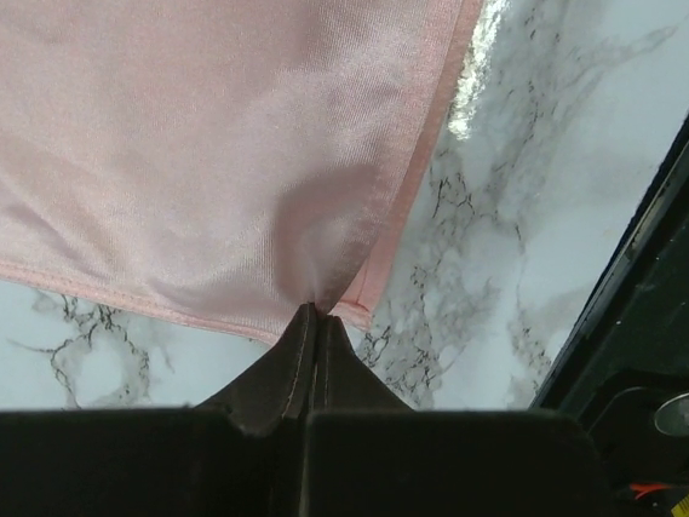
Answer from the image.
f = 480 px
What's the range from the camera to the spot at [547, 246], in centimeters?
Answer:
16.2 centimeters.
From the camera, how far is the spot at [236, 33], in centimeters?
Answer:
12.7 centimeters.
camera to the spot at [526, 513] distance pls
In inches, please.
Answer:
1.1 inches.
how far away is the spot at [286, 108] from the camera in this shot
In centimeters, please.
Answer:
13.8 centimeters.
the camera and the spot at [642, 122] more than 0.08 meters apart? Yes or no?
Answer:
Yes.
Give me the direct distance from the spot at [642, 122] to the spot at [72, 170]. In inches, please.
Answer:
6.9 inches.
